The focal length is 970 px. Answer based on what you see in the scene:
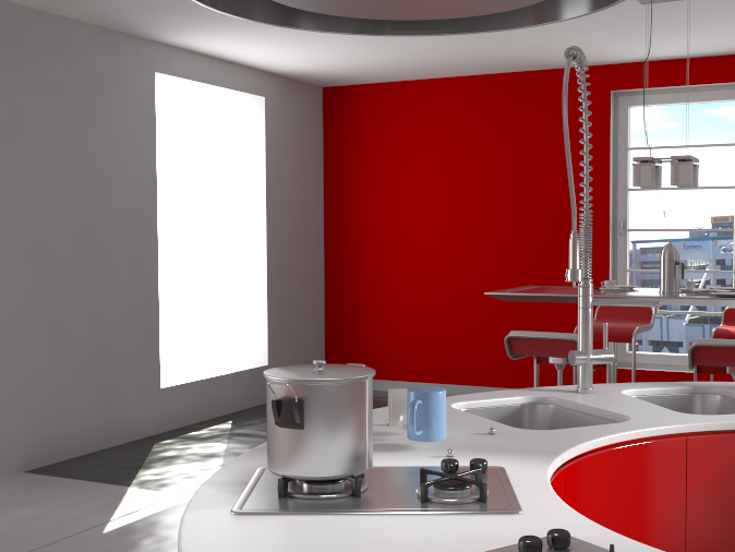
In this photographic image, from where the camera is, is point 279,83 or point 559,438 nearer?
point 559,438

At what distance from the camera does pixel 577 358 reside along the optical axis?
8.53ft

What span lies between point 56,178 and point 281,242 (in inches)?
96.3

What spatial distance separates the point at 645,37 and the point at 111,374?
159 inches

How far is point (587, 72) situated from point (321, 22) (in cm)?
607

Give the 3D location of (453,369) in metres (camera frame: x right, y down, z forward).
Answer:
(0.71, 0.77, 7.93)

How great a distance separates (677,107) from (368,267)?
2.82 metres

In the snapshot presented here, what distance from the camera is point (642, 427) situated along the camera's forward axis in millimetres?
2149

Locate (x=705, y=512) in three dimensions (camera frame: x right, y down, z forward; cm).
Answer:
(78, 54, 220)

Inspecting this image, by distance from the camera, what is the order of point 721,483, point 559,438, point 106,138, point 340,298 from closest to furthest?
point 559,438 < point 721,483 < point 106,138 < point 340,298

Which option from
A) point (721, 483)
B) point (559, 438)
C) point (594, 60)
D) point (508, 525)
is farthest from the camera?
point (594, 60)

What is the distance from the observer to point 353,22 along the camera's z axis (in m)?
1.64

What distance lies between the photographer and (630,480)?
2.11m

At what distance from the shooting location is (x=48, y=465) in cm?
564

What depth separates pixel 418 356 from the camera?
8.07 meters

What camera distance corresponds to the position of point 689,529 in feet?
7.18

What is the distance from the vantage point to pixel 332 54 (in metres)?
6.87

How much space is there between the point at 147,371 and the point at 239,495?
496 cm

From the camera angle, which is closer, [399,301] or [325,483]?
[325,483]

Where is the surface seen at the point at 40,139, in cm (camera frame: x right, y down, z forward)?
(-185, -78, 558)

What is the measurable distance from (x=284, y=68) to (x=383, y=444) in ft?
19.1

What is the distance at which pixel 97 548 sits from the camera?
162 inches

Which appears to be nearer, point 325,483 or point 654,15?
point 325,483
